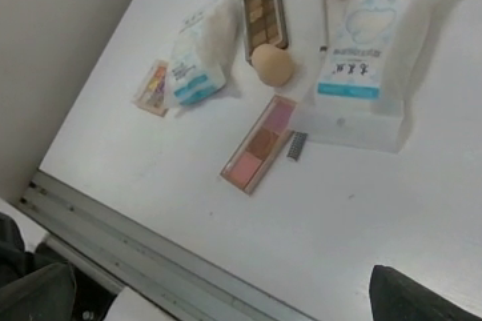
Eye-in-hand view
Query: my fingertips and the large packet at column 353, row 107: how far apart, in millimeters? Number only.
Result: 350
